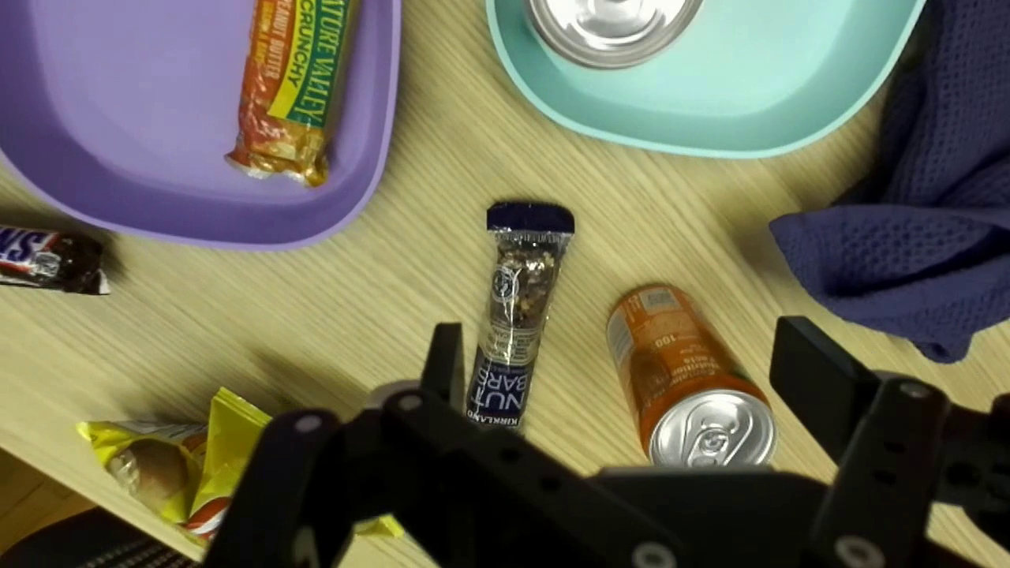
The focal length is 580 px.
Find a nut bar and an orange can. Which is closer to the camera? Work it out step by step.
Nut bar: pixel (513, 316), depth ≈ 30.7 cm
Orange can: pixel (686, 371), depth ≈ 24.3 cm
Depths: 24.3 < 30.7
Answer: orange can
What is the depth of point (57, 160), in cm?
27.7
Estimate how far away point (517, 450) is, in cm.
9.0
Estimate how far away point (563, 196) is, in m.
0.304
